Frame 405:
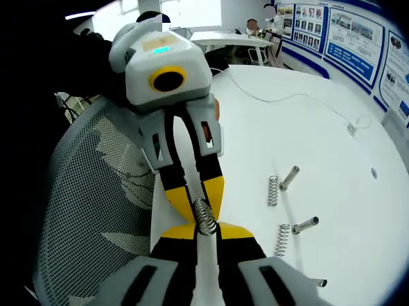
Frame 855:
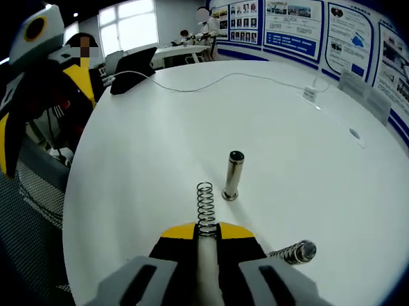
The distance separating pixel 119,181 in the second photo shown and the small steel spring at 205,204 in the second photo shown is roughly 109 mm.
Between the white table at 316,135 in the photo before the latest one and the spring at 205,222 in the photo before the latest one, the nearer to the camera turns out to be the spring.
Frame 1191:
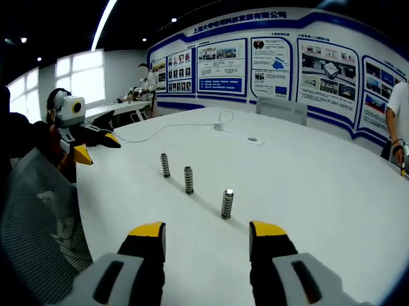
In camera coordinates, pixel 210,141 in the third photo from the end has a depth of 150 mm.
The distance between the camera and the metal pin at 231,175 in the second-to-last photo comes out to 114 mm.
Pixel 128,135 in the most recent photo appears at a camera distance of 623 mm.
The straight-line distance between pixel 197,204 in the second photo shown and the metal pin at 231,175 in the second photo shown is 50 mm.
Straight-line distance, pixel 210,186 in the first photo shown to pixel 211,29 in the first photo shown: 4680 mm.
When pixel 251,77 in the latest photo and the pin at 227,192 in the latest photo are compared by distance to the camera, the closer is the pin at 227,192 in the latest photo.
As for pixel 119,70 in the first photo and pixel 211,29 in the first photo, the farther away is pixel 211,29 in the first photo.
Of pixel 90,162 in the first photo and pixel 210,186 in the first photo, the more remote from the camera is pixel 90,162 in the first photo.
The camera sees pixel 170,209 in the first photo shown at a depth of 220 mm.
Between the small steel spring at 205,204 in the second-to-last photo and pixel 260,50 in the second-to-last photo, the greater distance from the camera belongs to pixel 260,50 in the second-to-last photo.
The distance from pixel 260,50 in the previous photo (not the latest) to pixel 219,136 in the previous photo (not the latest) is 2958 mm.
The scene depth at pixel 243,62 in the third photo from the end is 2103 mm.
